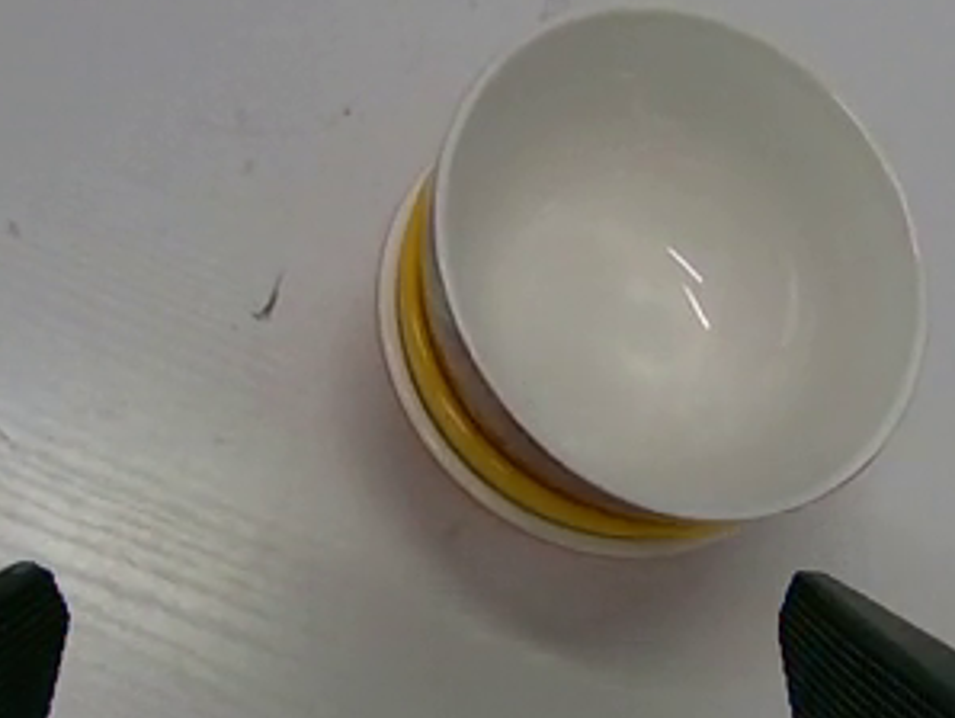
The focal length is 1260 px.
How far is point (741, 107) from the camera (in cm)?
29.2
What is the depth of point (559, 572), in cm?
34.4
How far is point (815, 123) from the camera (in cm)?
28.8
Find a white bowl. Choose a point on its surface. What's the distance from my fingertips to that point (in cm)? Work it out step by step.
Where the fingertips would meet: pixel (416, 593), depth ≈ 14.9 cm
White bowl: pixel (674, 277), depth ≈ 31.4 cm
Forward = object depth − fingertip depth = 31.4 − 14.9 = 16.5 cm
Right of the fingertips ≈ 5.8 cm
Down from the fingertips ≈ -5.9 cm
Total distance = √(forward² + right² + down²) = √(16.5² + 5.8² + (-5.9)²) = 18.5 cm
